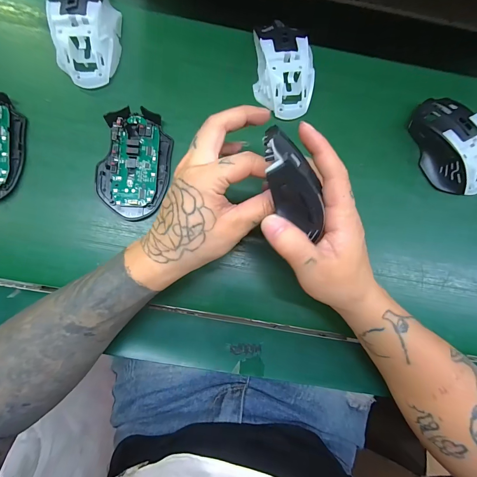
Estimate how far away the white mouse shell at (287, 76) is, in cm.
29.8
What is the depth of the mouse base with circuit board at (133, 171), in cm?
28.6
